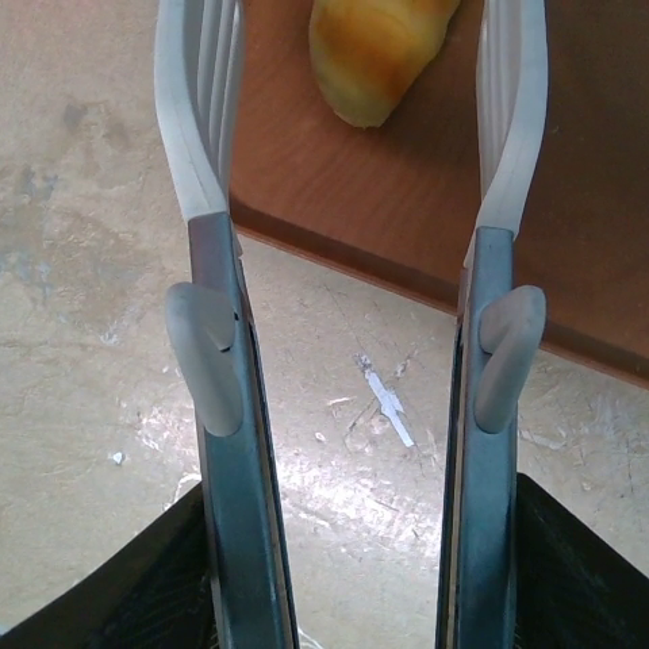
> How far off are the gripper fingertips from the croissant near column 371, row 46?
13.1 centimetres
